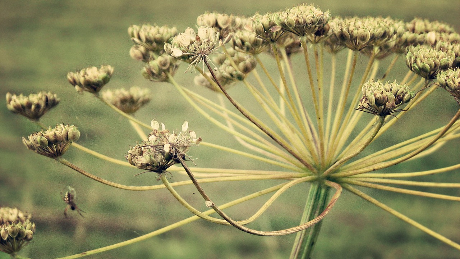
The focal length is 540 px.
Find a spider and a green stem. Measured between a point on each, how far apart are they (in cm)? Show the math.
Spider: at (70, 201), depth ≈ 27.0 cm
Green stem: at (257, 123), depth ≈ 22.0 cm
Offset in the image plane ≈ 9.8 cm
Depth offset = 27.0 - 22.0 = 5.0 cm
Straight-line distance = √(offset in the image plane² + depth offset²) = √(9.8² + 5.0²) = 11.0 cm
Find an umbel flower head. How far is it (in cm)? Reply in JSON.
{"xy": [162, 148], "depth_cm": 19.6}
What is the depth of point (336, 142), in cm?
24.9
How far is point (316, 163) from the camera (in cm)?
24.8
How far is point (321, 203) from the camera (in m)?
0.25
